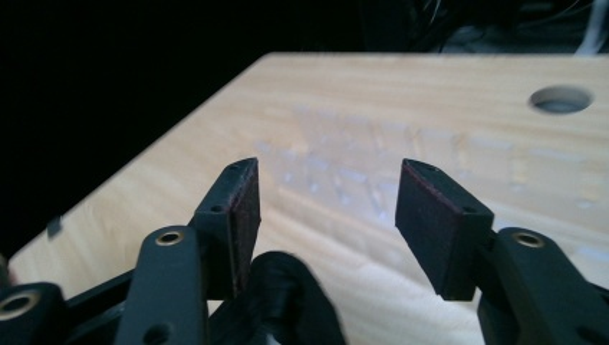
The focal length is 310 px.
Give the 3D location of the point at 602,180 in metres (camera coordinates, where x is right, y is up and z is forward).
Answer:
(0.227, -0.006, 0.232)

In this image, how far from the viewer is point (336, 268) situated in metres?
0.268

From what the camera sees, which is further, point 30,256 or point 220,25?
point 220,25

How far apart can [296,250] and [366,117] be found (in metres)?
0.206

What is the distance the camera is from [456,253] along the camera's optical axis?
7.3 centimetres

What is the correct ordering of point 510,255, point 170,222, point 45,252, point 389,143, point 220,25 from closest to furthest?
point 510,255 < point 389,143 < point 170,222 < point 45,252 < point 220,25

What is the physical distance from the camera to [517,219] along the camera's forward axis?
0.241m

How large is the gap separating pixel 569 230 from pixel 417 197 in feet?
0.692

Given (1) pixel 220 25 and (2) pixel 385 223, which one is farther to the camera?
(1) pixel 220 25

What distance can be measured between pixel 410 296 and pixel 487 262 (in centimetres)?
18.2

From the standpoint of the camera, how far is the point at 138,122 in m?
0.834

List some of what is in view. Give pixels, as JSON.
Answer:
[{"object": "cap", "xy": [277, 302]}]

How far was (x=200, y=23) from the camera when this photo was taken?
0.906 metres

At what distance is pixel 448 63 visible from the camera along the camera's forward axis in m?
0.428

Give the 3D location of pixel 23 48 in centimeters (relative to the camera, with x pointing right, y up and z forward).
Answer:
(-59.2, 26.6, 65.7)

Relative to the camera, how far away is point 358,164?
34.8 cm

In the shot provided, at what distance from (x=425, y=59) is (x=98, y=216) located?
0.547 m

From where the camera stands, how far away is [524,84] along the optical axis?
346 millimetres
